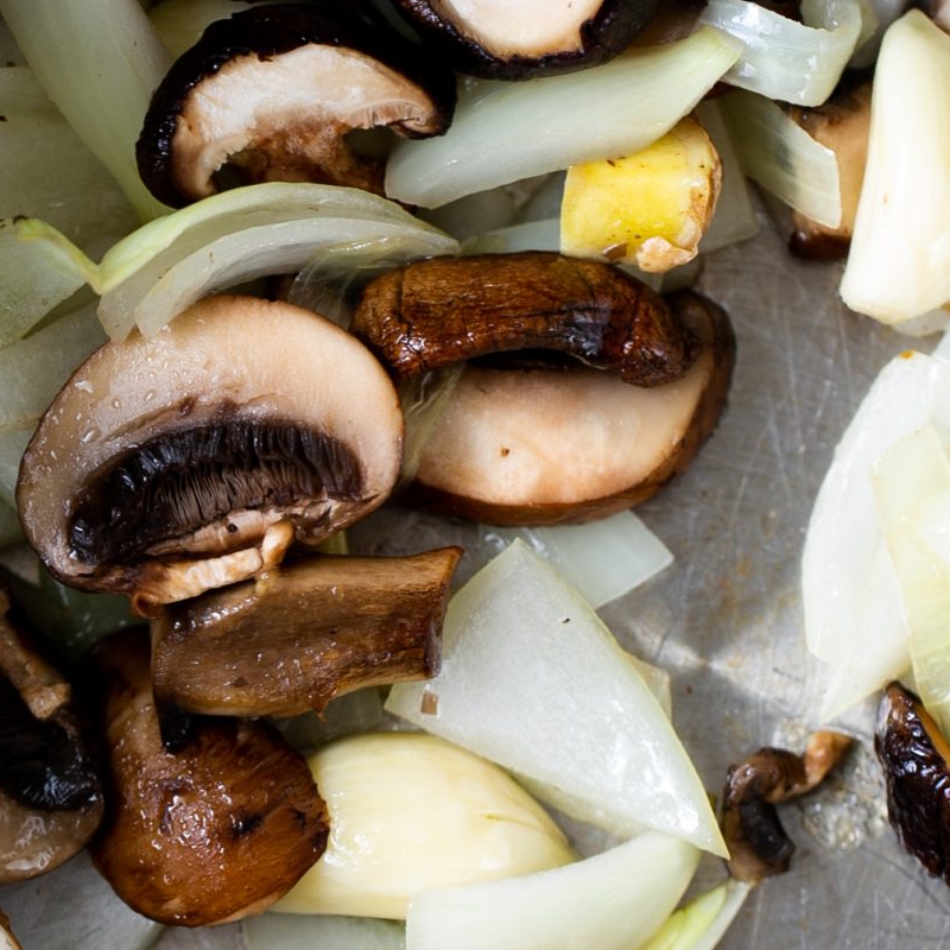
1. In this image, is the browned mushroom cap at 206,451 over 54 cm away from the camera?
no
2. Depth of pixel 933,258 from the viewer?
The camera is 29.2 cm from pixel 933,258.
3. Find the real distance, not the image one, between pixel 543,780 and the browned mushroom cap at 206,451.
My estimate is 5.7 cm.
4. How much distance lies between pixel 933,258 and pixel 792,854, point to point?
They're about 7.1 cm apart.
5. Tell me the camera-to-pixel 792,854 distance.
That's 30.3 cm.
